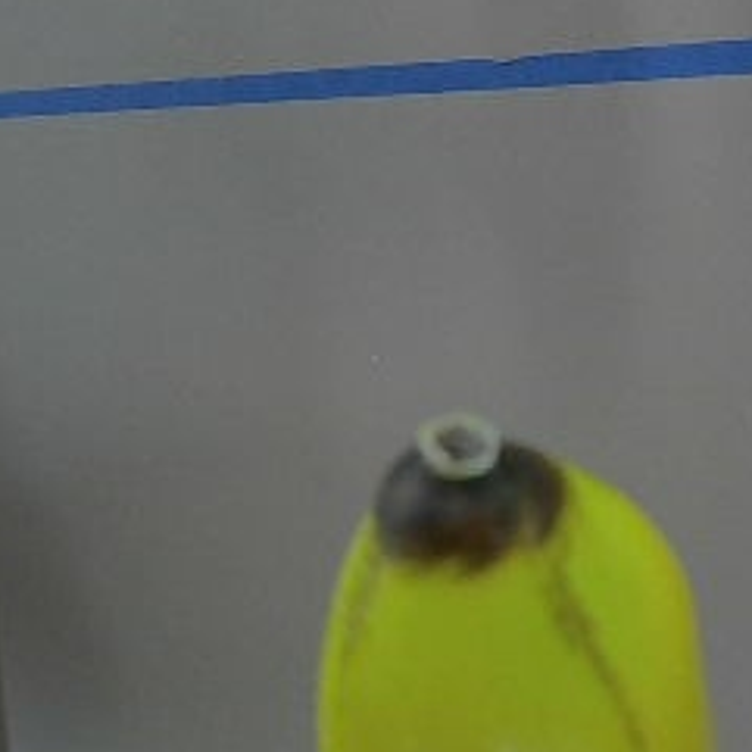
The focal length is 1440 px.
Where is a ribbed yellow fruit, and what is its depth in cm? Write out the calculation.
Pixel: (519, 747)
Edge pixels: (321, 731), (704, 683)
Size in the image = √((704 − 321)² + (731 − 683)²) = 386 px
Actual size ≈ 3.7 cm
Depth = focal length × actual size ÷ size in the image = 1440 × 3.7 ÷ 386 = 13.8 cm
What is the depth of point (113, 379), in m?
0.557
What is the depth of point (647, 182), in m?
0.437
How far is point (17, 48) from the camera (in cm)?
56.0
